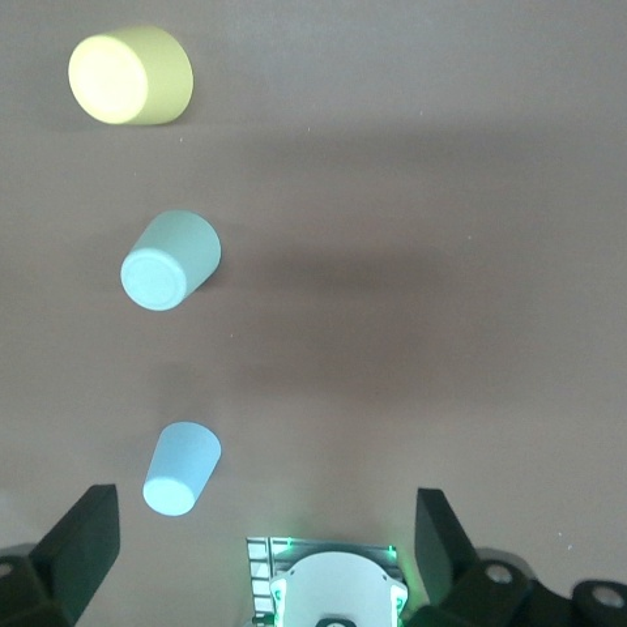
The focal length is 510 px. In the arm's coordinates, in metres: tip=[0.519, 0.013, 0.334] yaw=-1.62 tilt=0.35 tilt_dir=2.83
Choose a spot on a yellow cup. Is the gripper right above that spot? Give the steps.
Yellow cup: pixel (129, 75)
Going straight down, the gripper lands at: (324, 221)
Offset right in the picture: about -0.131 m
Offset up in the picture: about 0.124 m
Picture right, in the arm's axes = (cos(yaw), sin(yaw)) = (cos(-1.62), sin(-1.62)) = (-0.049, -0.999)
Picture up, in the arm's axes = (-sin(yaw), cos(yaw)) = (0.999, -0.049)
Move = offset right * picture right + offset up * picture up = -0.131 * (-0.049, -0.999) + 0.124 * (0.999, -0.049) = (0.130, 0.125) m
Goal = tip + move = (0.519, 0.013) + (0.130, 0.125) = (0.649, 0.138) m
Length of the move = sqrt(0.130^2 + 0.125^2) = 0.180 m
Lined up (within 0.02 m)? 0.180 >= 0.02, so no
